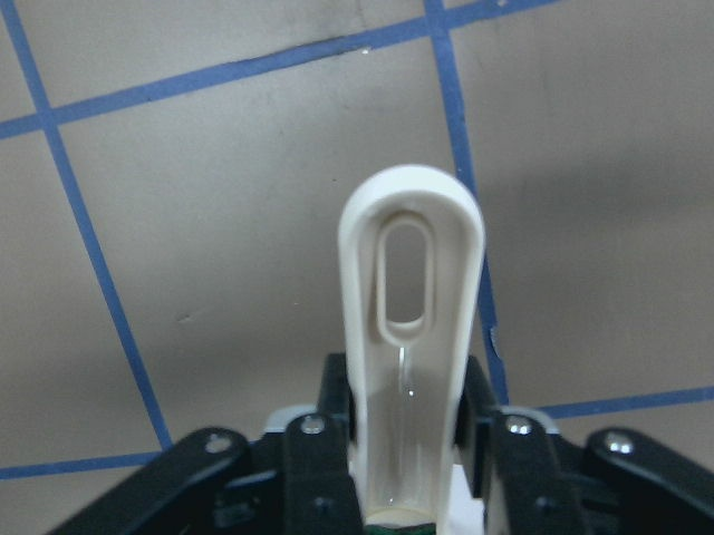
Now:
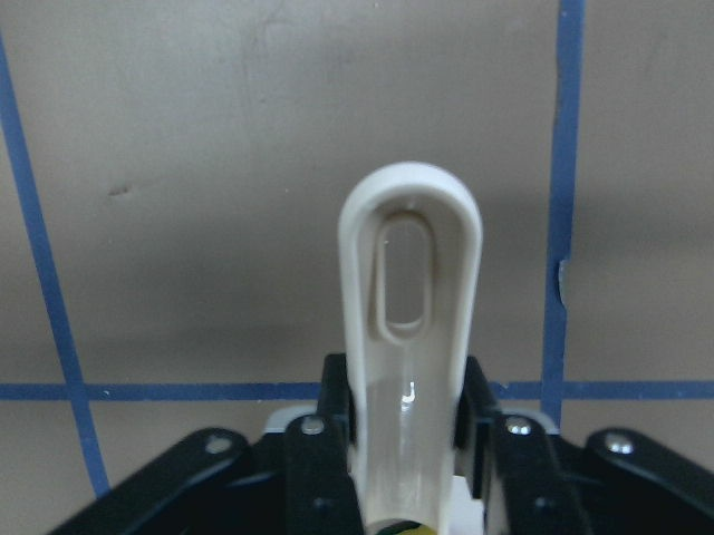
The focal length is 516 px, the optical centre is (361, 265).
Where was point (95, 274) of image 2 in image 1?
[173, 375]
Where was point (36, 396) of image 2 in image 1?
hidden
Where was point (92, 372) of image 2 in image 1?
hidden
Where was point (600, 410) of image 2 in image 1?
hidden
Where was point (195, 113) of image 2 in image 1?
[228, 261]
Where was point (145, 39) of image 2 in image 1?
[190, 219]
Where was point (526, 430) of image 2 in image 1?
on the gripper
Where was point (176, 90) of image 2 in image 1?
[214, 249]
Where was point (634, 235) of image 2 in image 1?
[539, 304]
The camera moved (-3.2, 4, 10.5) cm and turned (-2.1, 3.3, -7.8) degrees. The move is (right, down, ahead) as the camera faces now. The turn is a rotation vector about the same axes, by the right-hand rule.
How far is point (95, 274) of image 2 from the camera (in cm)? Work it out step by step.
In image 1: (173, 375)
Lens distortion: small
Without the rotation = (173, 375) rotated by (2.1, -3.3, 7.8) degrees = (128, 329)
Disparity in y = 329 - 274 = 55 px
Pixels from centre = 329 - 265 = 64 px
Depth = (focal length * move down - pixels from centre * move ahead) / disparity = (516 * 4 - 64 * 10.5) / 55 = (2064 - 672) / 55 = 1392 / 55 = 25.3 cm
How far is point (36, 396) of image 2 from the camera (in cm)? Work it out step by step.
In image 1: hidden, so can't triangulate
Depth by eye ~ 28.3 cm
